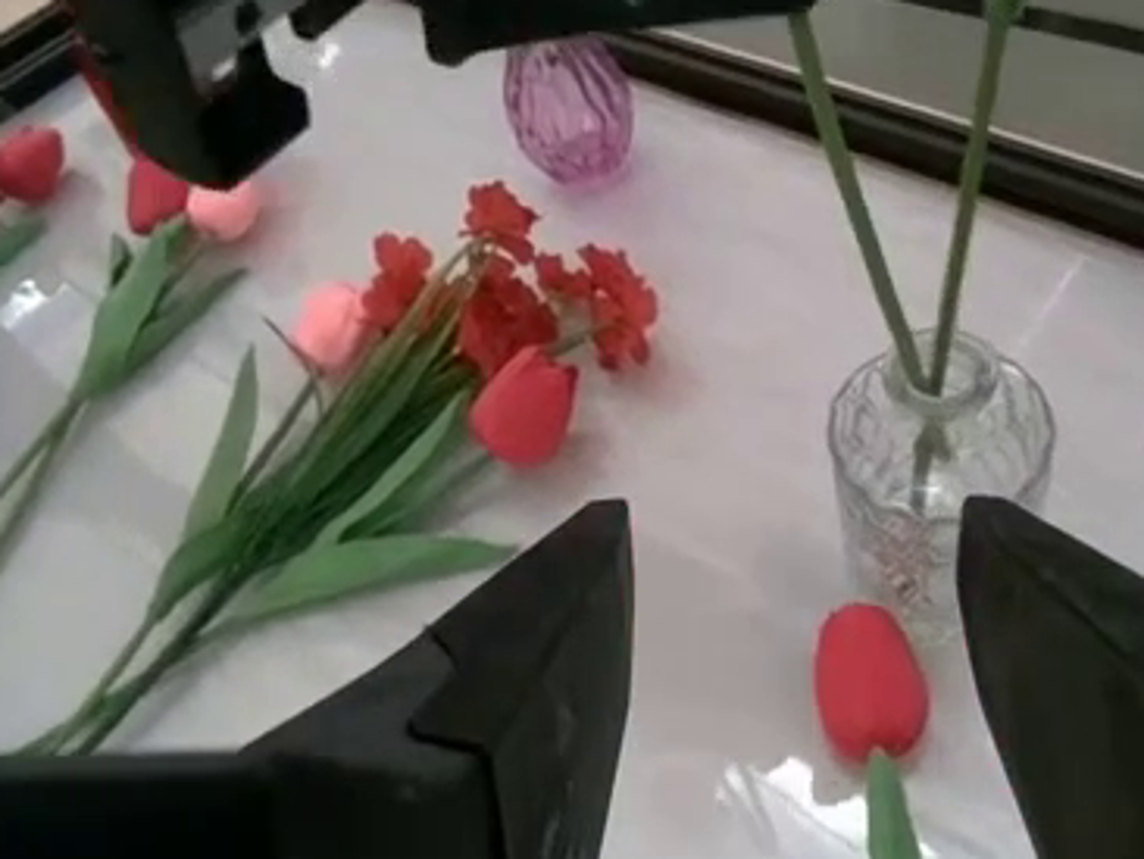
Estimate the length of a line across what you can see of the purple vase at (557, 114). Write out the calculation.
Actual size ≈ 5.9 cm
Edge pixels: (507, 114), (632, 114)
Size in pixels = 632 - 507 = 125 px
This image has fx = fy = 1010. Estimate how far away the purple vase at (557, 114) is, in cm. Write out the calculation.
Distance = focal length · actual size / size in pixels = 1010 · 5.9 / 125 = 47.7 cm
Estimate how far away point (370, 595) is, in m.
0.38
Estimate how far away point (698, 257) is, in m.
0.46
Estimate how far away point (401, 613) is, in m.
0.37
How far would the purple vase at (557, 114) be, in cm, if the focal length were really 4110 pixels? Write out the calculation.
Distance = focal length · actual size / size in pixels = 4110 · 5.9 / 125 = 194.0 cm
